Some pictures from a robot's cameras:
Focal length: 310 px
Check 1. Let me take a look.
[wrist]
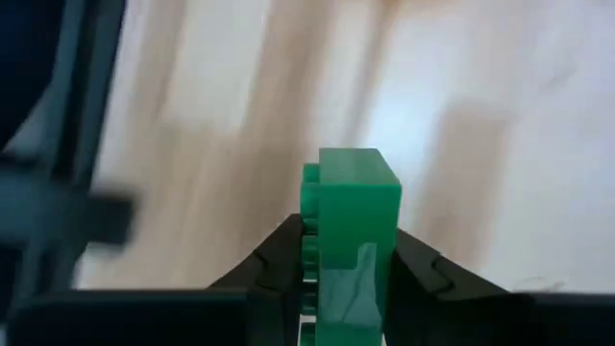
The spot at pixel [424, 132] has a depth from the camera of 0.144 m.
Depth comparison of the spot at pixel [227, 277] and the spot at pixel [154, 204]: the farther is the spot at pixel [154, 204].
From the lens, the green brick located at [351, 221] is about 0.074 m away.
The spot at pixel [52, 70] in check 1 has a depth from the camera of 0.118 m.
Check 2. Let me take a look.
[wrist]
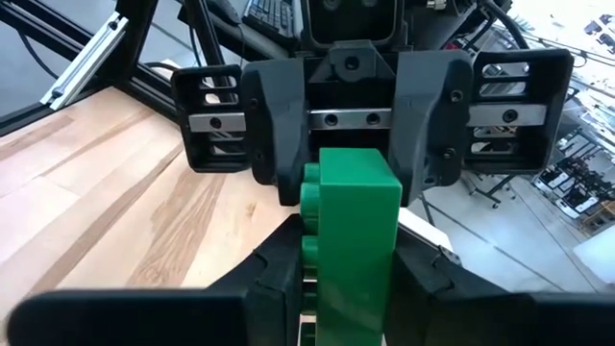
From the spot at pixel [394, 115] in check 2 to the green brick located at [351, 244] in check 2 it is 0.052 m.
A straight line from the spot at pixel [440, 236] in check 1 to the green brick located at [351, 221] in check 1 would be 0.097 m long.
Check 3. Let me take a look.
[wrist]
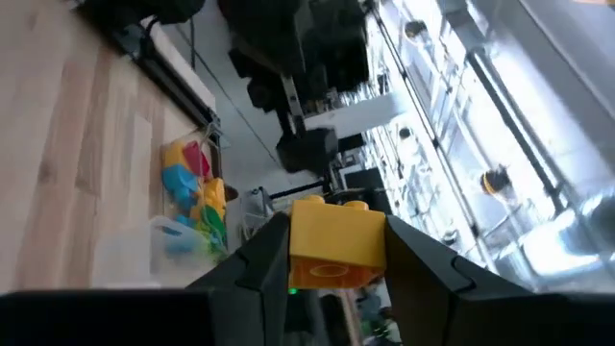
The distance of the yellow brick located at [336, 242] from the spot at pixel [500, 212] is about 4.281 m.
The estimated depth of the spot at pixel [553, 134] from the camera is 2.859 m.
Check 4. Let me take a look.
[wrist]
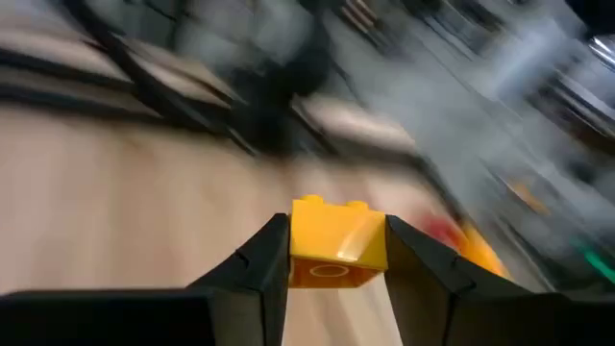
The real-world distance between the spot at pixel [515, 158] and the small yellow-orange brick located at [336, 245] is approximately 3.414 m.
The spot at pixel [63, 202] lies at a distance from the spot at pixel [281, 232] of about 0.274 m.
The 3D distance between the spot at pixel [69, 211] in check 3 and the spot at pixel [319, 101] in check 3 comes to 0.318 m.
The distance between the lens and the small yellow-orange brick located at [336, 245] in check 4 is 0.091 m.
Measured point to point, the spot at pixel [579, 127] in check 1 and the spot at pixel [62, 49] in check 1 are 0.234 m apart.
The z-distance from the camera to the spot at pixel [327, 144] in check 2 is 0.165 m.
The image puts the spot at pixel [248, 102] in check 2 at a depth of 0.144 m.
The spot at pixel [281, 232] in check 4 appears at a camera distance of 0.089 m.
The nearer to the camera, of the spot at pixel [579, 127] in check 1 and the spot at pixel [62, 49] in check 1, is the spot at pixel [62, 49] in check 1.
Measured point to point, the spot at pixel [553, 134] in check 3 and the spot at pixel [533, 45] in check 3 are 0.888 m apart.
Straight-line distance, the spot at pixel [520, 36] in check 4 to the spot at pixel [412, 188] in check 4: 2.945 m.
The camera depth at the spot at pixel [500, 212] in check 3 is 3.687 m.
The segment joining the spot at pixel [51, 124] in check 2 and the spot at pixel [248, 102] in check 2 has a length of 0.358 m.
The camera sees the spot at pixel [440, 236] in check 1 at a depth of 0.151 m.
